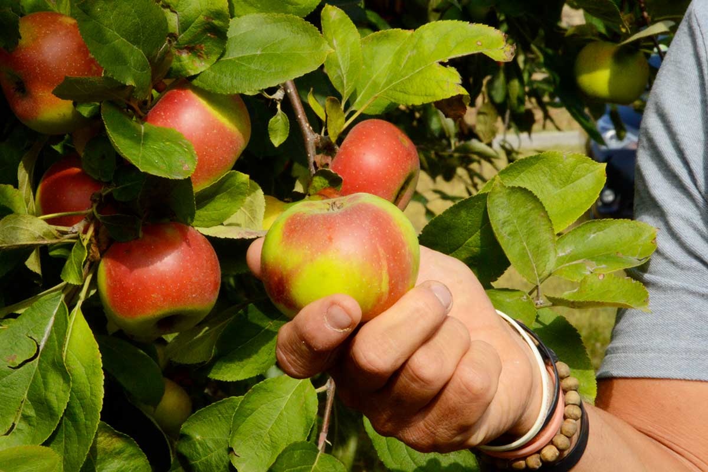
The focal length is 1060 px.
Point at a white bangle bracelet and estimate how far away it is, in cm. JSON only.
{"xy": [543, 397], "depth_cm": 56.7}
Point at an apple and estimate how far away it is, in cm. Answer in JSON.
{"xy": [340, 254], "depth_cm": 50.0}
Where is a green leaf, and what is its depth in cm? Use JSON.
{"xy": [421, 61], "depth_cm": 58.8}
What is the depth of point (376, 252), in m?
0.50
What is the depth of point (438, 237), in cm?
61.2
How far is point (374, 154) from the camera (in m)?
0.58
